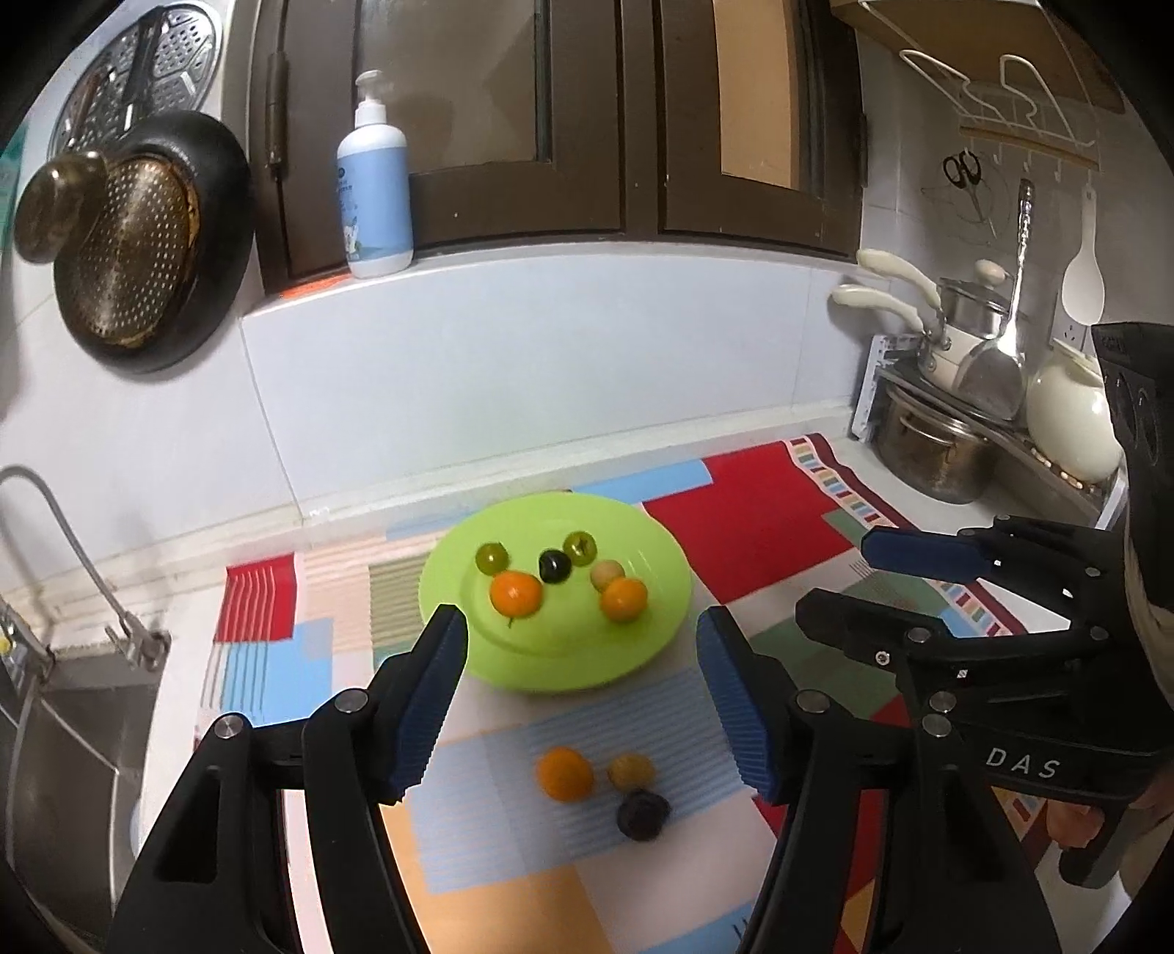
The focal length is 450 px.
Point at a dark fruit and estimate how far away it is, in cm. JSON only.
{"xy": [642, 813], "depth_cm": 19.7}
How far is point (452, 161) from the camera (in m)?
0.326
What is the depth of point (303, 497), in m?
0.372
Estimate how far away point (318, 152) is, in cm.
25.8
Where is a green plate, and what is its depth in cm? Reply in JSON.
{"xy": [564, 647], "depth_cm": 31.4}
